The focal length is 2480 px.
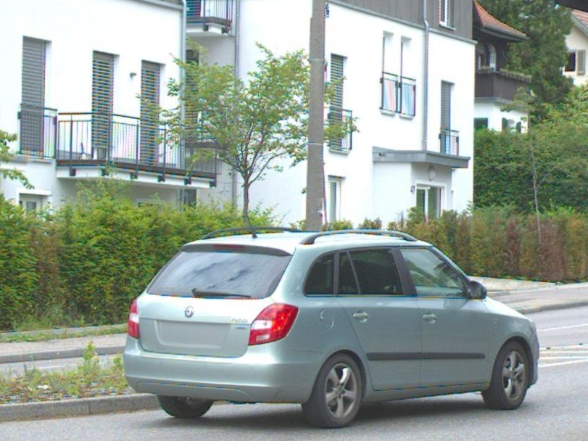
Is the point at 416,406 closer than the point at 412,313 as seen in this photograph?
No

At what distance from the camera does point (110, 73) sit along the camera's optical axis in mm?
51613

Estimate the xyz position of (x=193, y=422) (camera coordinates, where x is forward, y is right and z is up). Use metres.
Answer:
(19.22, -0.78, -1.55)

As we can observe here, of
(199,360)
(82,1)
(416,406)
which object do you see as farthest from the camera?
(82,1)

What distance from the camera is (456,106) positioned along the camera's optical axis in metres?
68.2

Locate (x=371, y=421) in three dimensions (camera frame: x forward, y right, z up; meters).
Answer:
(19.42, 0.60, -1.57)

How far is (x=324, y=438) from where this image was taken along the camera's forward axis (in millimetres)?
18117

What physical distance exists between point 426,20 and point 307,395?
4861cm

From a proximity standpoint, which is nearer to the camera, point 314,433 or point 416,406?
point 314,433

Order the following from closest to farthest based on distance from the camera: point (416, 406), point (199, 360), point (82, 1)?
point (199, 360)
point (416, 406)
point (82, 1)

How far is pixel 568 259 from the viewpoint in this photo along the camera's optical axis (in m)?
57.9

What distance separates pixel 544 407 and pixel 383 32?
4281 centimetres

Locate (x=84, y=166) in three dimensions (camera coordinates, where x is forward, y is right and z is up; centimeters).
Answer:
(5032, -422, 108)

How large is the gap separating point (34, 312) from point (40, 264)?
2.30ft

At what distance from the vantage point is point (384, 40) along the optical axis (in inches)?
2499

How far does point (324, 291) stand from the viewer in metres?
18.5

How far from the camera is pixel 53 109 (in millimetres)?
49656

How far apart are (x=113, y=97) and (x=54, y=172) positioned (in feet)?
9.66

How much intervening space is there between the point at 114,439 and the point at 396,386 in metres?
2.49

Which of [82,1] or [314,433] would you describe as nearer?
[314,433]

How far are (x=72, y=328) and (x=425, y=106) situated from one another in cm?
3130

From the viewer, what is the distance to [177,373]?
715 inches

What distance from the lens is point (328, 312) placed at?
60.7 ft
